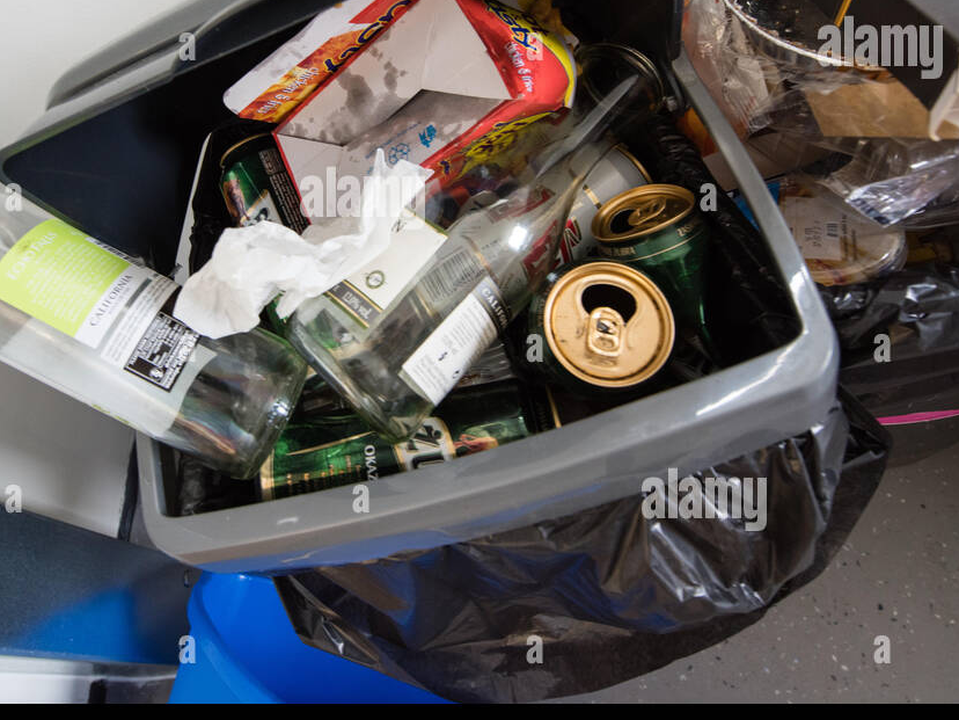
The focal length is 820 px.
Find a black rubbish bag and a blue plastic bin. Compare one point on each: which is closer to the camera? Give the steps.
Black rubbish bag: at (597, 580), depth ≈ 42.4 cm
Blue plastic bin: at (270, 654), depth ≈ 59.3 cm
Compare the depths: 42.4 < 59.3
Answer: black rubbish bag
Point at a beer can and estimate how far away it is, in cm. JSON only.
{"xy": [378, 456], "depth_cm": 41.0}
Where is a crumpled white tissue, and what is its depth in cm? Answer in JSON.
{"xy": [295, 257], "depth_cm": 38.3}
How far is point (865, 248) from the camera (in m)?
0.457
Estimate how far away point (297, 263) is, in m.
0.381
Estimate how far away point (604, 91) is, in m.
0.466
